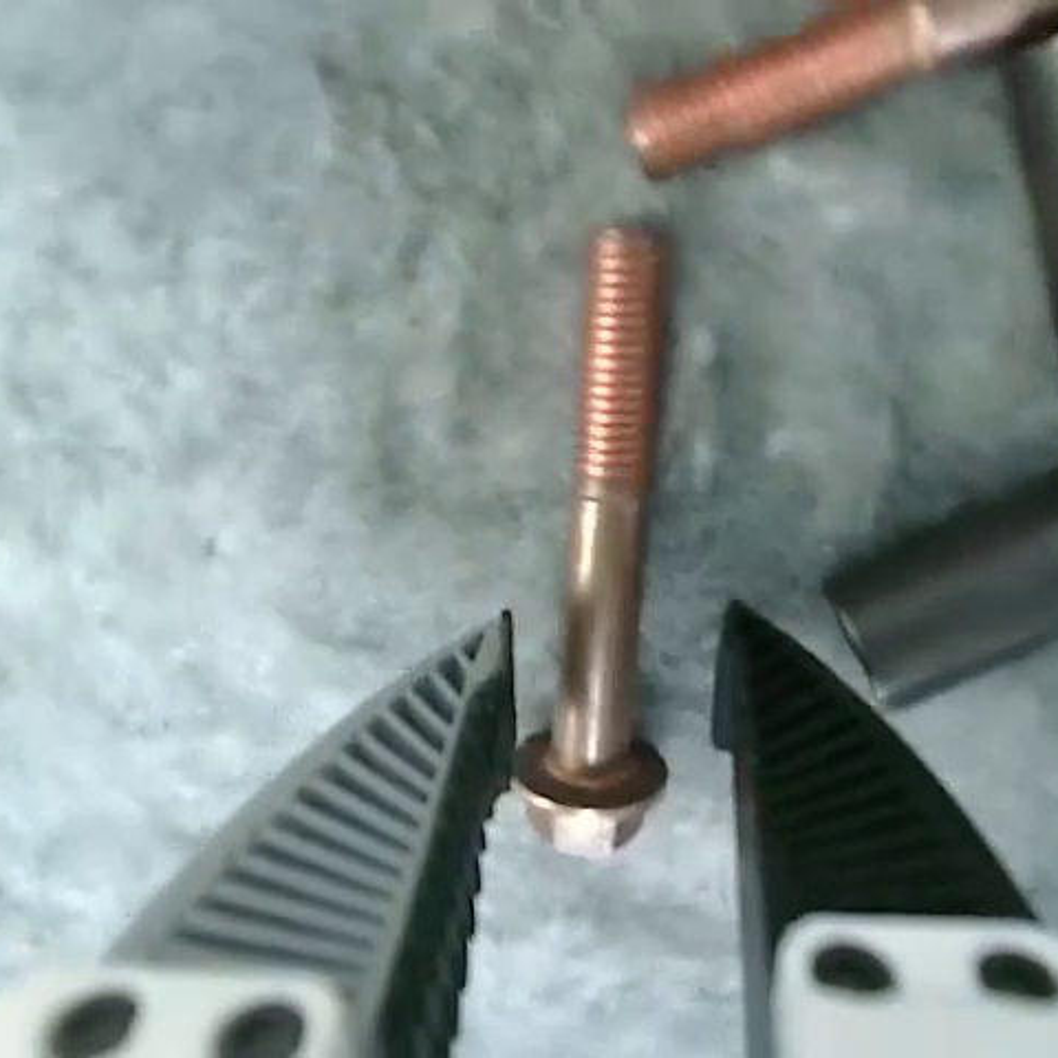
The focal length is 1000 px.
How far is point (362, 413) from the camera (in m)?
0.123
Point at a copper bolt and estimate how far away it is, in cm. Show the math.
Position in the image: (607, 508)
Edge pixels: (580, 853), (665, 241)
Size in pixels = √((665 − 580)² + (853 − 241)²) = 618 px
True size ≈ 7.7 cm
Distance from the camera = focal length × true size / size in pixels = 1000 × 7.7 / 618 = 12.5 cm
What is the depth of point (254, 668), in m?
0.137
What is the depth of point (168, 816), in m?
0.147
